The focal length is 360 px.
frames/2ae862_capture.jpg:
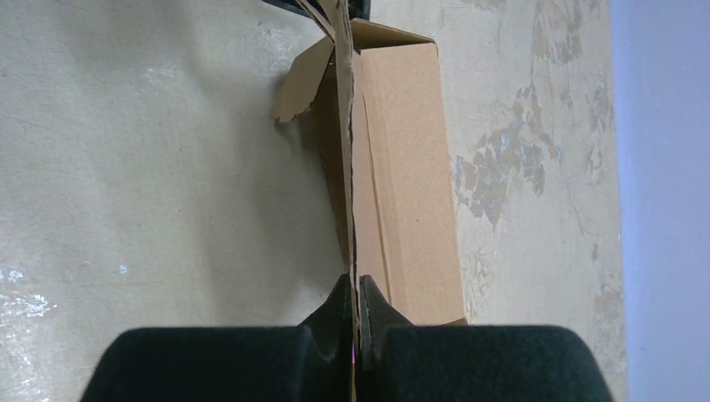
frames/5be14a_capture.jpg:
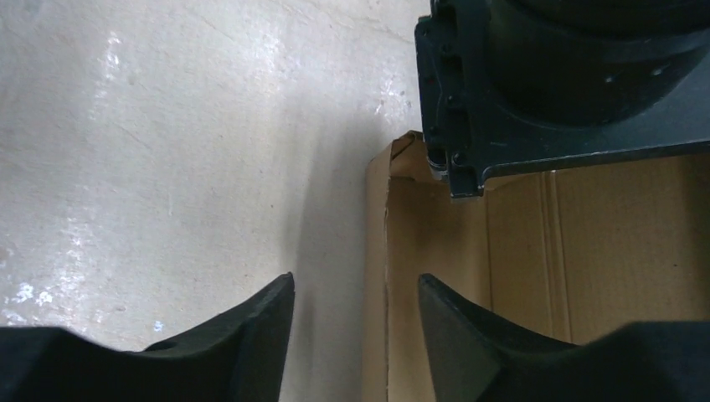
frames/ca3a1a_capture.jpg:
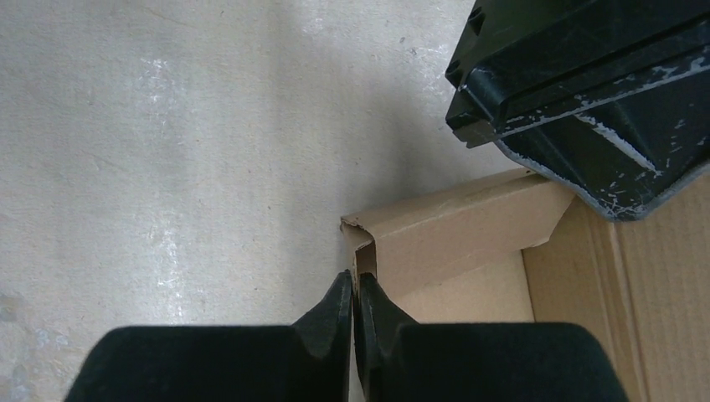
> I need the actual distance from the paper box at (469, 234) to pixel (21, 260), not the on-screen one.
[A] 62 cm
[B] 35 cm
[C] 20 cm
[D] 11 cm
C
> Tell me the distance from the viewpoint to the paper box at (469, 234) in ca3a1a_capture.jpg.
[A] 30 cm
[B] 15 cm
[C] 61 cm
B
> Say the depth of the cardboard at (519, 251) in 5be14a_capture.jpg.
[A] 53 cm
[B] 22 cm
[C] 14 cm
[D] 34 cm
B
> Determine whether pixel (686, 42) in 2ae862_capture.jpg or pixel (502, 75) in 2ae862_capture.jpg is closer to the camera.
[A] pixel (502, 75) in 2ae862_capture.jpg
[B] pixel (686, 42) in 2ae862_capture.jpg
A
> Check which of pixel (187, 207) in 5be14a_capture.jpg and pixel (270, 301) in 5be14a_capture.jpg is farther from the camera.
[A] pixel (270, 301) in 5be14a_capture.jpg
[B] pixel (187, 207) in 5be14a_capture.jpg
B
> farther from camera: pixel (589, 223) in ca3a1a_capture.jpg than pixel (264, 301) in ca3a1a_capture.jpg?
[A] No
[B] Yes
A
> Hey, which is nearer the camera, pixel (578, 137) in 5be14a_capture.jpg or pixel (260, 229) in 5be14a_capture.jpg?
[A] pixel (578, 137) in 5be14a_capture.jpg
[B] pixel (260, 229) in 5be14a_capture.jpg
A
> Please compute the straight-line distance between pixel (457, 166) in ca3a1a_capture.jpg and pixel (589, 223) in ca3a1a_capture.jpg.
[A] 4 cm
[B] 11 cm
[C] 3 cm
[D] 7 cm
D
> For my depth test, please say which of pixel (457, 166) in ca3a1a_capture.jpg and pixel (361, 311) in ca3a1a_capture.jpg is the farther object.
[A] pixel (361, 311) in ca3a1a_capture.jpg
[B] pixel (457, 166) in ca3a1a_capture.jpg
B
